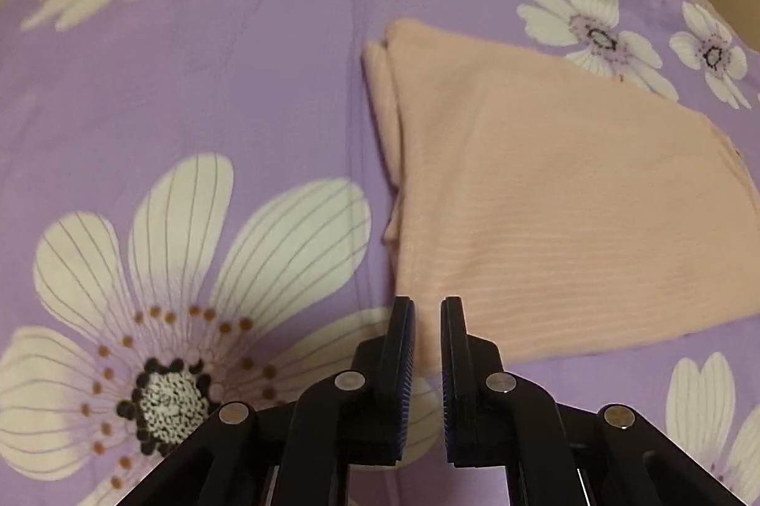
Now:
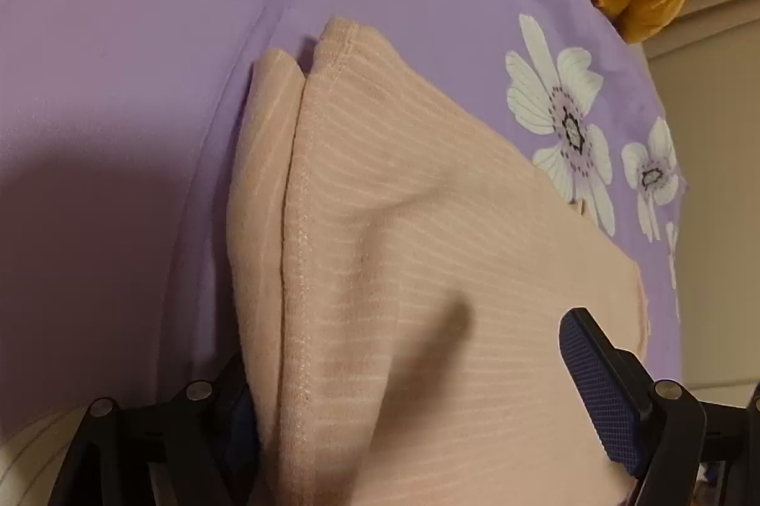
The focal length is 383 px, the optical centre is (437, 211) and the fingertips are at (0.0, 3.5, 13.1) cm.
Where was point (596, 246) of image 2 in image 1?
[643, 100]
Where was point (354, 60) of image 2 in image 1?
[406, 34]
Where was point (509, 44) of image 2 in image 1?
[518, 1]
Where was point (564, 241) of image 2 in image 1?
[599, 95]
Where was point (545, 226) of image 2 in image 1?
[575, 87]
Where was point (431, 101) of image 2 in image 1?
[459, 41]
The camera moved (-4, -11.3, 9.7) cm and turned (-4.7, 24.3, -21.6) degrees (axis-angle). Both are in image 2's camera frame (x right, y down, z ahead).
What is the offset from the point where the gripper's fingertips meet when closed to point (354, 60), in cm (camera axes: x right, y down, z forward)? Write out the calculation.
Same point in image 1: (406, 34)
Lens distortion: too large to triangulate
Estimated depth ≈ 12.7 cm
Right of the camera ≈ -3.0 cm
Down from the camera ≈ -5.4 cm
From the fingertips = (right, down, depth) - fingertips = (-3.0, -5.4, 12.7) - (0.0, 3.5, 13.1) = (-3.0, -8.9, -0.4) cm
Is that point where the fingertips would close? no
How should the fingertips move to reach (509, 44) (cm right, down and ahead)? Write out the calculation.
Same point in image 1: (518, 1)
Lens distortion: too large to triangulate
Estimated depth ≈ 29.0 cm
Right of the camera ≈ 6.0 cm
Down from the camera ≈ -13.8 cm
From the fingertips = (right, down, depth) - fingertips = (6.0, -13.8, 29.0) - (0.0, 3.5, 13.1) = (6.0, -17.3, 15.9) cm
Is that point where the fingertips would close? no
